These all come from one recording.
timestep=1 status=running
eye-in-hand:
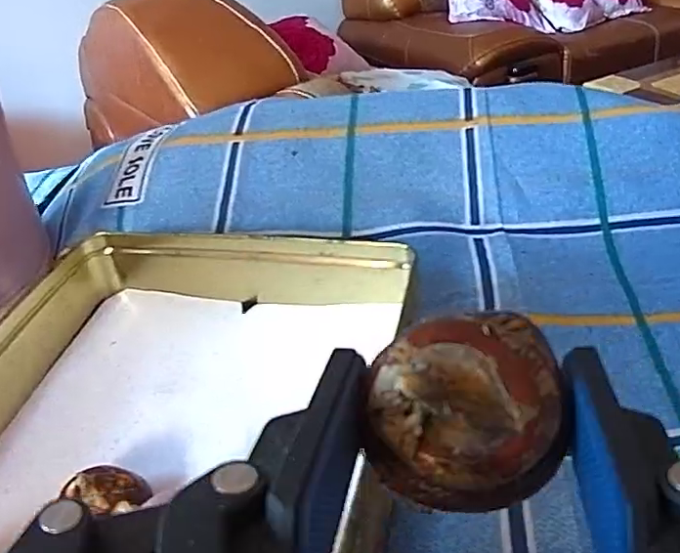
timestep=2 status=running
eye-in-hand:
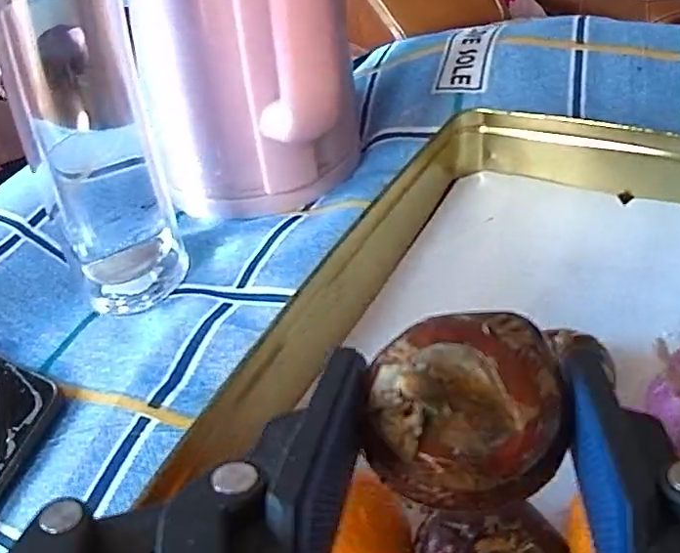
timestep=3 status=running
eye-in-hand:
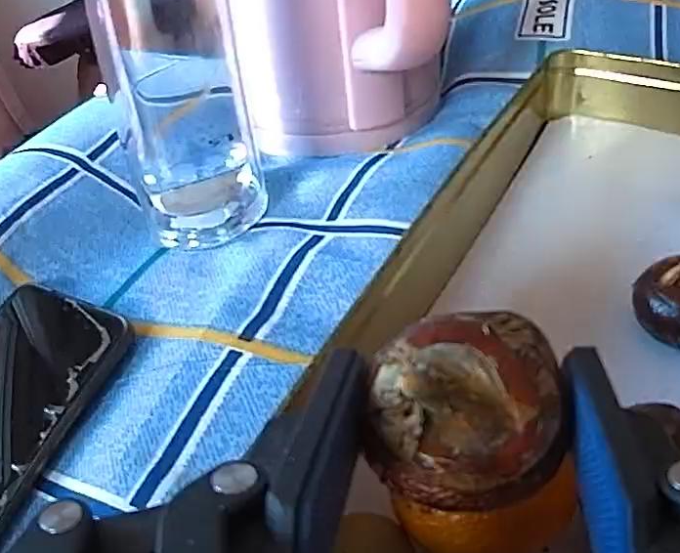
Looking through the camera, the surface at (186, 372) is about 0.210 m away.
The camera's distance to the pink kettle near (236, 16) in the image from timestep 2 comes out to 0.273 m.
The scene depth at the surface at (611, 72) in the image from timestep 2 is 0.347 m.
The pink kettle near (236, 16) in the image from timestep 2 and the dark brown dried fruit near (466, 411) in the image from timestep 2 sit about 0.241 m from each other.
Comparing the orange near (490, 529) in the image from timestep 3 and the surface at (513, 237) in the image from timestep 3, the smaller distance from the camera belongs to the orange near (490, 529) in the image from timestep 3.
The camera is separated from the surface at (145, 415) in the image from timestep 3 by 0.198 m.
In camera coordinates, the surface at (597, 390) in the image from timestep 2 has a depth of 0.096 m.
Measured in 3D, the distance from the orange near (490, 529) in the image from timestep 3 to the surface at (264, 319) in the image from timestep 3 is 0.129 m.
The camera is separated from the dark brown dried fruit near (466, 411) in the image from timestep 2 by 0.100 m.
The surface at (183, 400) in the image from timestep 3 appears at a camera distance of 0.200 m.
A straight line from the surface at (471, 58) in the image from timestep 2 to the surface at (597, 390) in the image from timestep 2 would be 0.331 m long.
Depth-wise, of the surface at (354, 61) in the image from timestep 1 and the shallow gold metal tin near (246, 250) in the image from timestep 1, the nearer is the shallow gold metal tin near (246, 250) in the image from timestep 1.
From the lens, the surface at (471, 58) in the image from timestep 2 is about 0.377 m away.
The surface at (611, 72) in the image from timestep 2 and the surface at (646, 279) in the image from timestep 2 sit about 0.174 m from each other.
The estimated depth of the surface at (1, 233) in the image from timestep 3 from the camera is 0.263 m.
